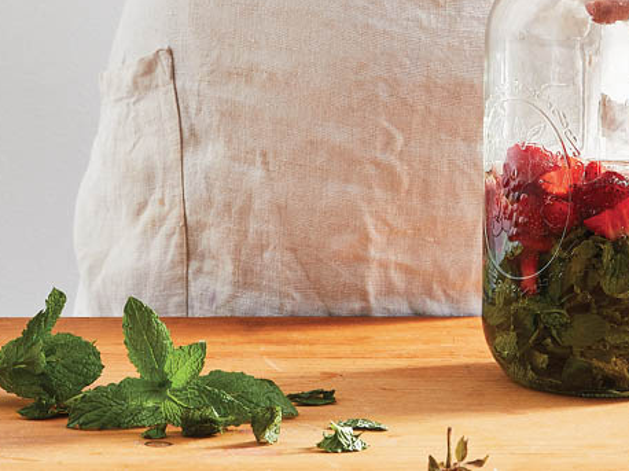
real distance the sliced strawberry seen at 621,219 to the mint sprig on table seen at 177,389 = 0.216 m
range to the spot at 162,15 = 1.150 m
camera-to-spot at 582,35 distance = 0.962 m
